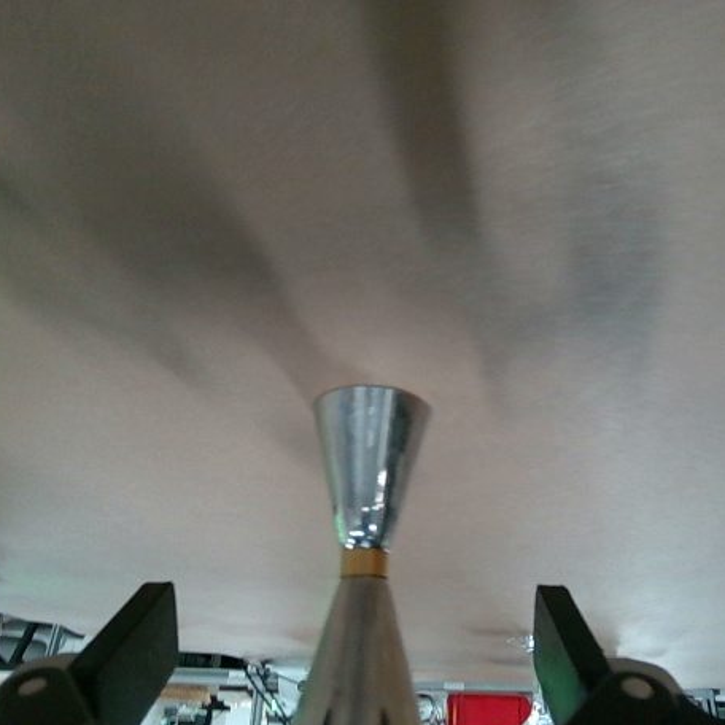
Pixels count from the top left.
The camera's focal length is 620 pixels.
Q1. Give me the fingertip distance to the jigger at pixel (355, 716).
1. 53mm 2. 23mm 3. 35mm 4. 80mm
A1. 2

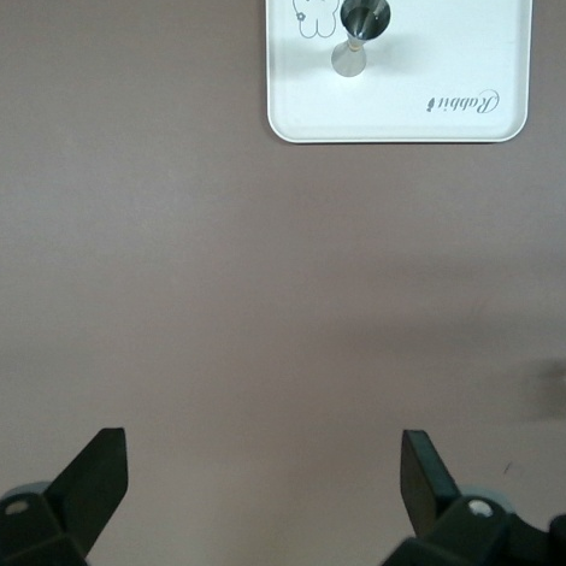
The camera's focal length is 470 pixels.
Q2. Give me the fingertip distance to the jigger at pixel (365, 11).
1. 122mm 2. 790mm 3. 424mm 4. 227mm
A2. 3

